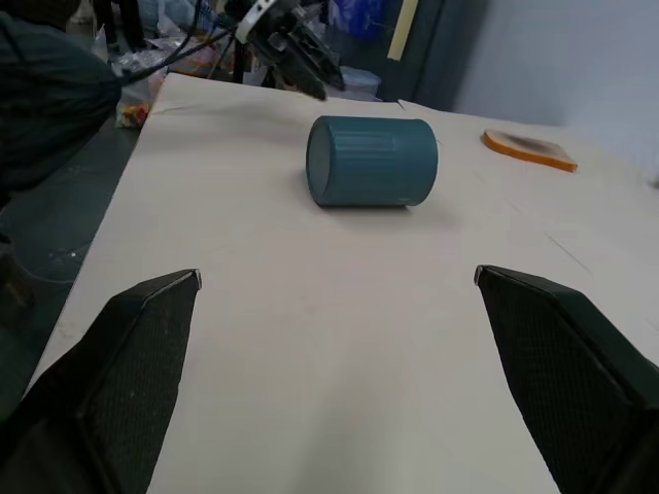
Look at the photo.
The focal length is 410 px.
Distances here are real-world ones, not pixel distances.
[INFO] Euclidean distance point <127, 477> to point <308, 53>: 0.37 m
[INFO] camera range to point <145, 380>: 0.07 m
[INFO] point <556, 429> → point <313, 401> length: 0.13 m
[INFO] camera-to-point <313, 401> distance: 0.18 m
